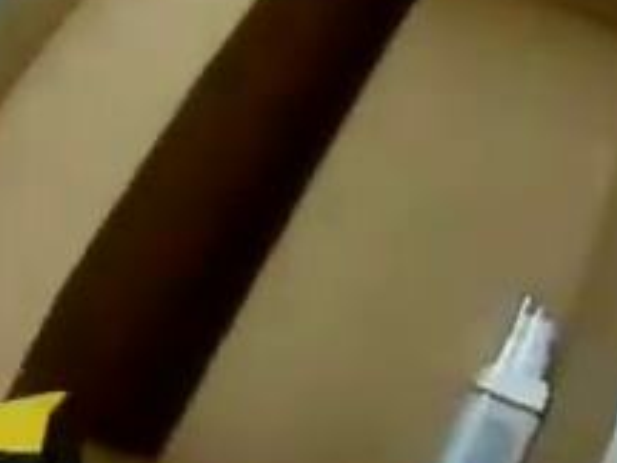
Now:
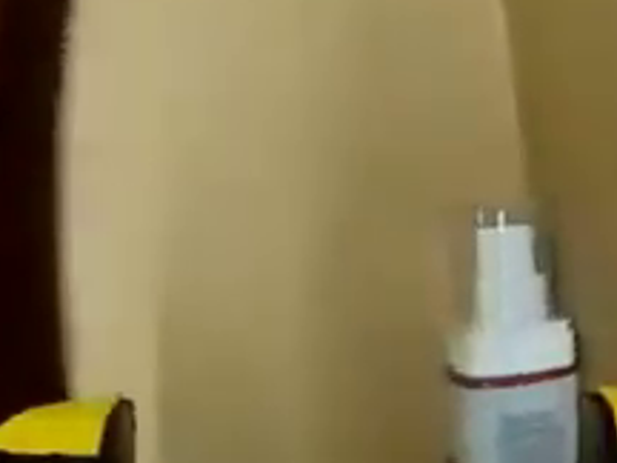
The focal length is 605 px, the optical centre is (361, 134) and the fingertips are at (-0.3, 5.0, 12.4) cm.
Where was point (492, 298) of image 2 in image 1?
[513, 351]
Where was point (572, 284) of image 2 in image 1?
[561, 370]
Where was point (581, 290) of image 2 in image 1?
[564, 375]
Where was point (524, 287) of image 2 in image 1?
[534, 356]
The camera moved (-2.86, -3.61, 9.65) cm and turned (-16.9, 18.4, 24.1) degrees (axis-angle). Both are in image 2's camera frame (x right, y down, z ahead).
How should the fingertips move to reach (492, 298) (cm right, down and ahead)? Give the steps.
Same point in image 1: (513, 351)
Lens distortion: large, but it has little effect on this depth
Without the rotation = (513, 351) rotated by (16.9, -18.4, -24.1) degrees = (350, 129)
Shift in y = 129 − 298 = -169 px
Pixels from centre = 129 − 134 = -5 px
Depth = (focal length × move down − pixels from centre × move ahead) ÷ shift = (605 × (-3.61) − (-5) × 9.65) ÷ (-169) = (-2184.05 − (-48.25)) ÷ (-169) = -2135.8 ÷ (-169) = 12.6 cm
Right of the camera ≈ 2.8 cm
Down from the camera ≈ 3.6 cm
Offset = (right, down, depth) − fingertips = (2.8, 3.6, 12.6) − (-0.3, 5.0, 12.4) = (3.1, -1.4, 0.2) cm
Between the fingers? maybe
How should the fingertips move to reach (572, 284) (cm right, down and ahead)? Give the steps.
Same point in image 1: (561, 370)
Lens distortion: too large to triangulate
Depth by eye ≈ 13.4 cm
Right of the camera ≈ 5.0 cm
Down from the camera ≈ 3.5 cm
Offset = (right, down, depth) − fingertips = (5.0, 3.5, 13.4) − (-0.3, 5.0, 12.4) = (5.3, -1.5, 1.0) cm
Between the fingers? no
